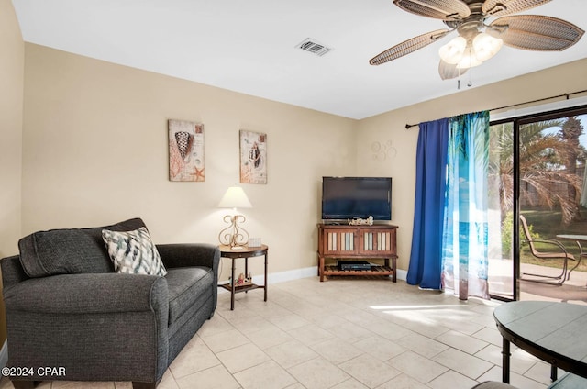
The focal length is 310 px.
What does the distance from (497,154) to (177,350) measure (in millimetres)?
3758

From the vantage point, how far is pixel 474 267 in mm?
3492

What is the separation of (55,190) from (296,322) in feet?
8.00

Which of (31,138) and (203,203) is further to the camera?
(203,203)

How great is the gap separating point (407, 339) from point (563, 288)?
82.3 inches

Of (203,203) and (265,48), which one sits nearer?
(265,48)

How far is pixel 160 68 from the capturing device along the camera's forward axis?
3.12 m

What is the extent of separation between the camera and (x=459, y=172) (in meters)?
3.63

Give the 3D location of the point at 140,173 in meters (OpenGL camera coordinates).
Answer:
(-1.55, 0.21, -3.12)

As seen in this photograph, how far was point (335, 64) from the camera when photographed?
2998 mm

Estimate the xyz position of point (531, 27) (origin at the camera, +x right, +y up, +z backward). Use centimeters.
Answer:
(134, 94, -172)

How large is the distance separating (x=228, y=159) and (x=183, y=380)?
7.96 feet

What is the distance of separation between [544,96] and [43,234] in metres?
4.36

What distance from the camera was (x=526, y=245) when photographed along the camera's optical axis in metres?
3.34

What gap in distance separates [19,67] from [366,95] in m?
3.44

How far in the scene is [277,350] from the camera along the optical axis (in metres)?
2.32

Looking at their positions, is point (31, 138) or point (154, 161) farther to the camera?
point (154, 161)

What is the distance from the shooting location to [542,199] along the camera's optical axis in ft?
10.6

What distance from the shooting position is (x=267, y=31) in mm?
2420

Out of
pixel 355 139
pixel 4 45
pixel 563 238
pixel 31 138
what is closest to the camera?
pixel 4 45

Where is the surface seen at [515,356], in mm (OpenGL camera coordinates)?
(1644, -1197, -2270)

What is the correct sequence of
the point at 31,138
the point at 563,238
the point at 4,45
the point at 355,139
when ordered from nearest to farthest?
the point at 4,45 < the point at 31,138 < the point at 563,238 < the point at 355,139

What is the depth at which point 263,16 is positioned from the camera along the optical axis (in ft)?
7.31
